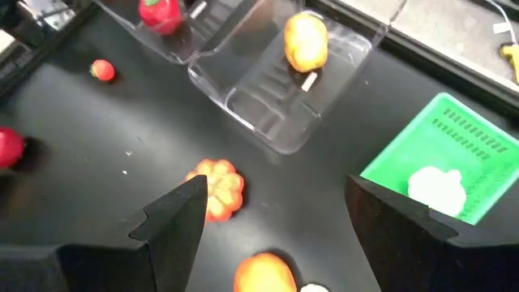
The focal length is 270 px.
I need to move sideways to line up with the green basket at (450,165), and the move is 9.5 inches to the right.
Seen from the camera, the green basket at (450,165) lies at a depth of 13.5 inches.
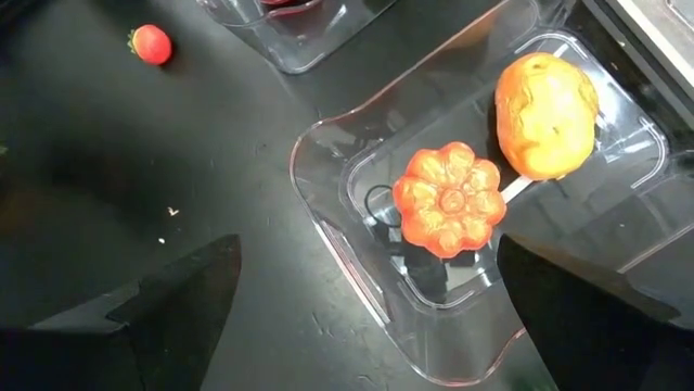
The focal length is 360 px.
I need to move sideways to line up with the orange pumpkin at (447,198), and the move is 2.3 inches to the right.
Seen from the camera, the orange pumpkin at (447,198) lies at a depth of 9.3 inches.
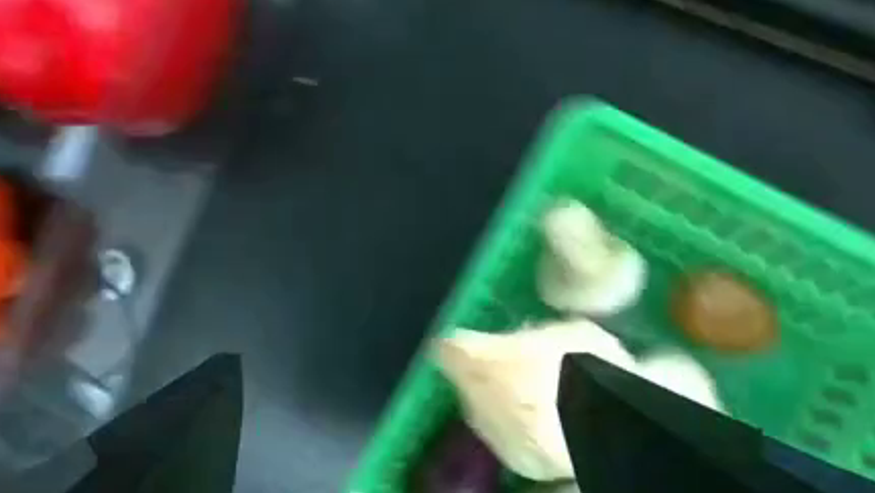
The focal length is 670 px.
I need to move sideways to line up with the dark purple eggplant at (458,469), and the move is 0.8 inches to the right.
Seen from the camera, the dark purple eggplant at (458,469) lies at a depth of 7.4 inches.
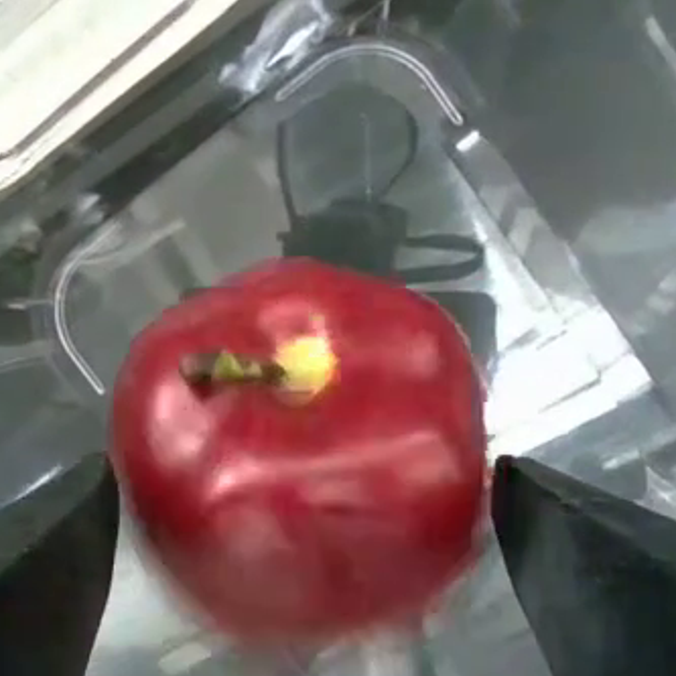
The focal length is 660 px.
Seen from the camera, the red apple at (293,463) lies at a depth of 3.6 inches.
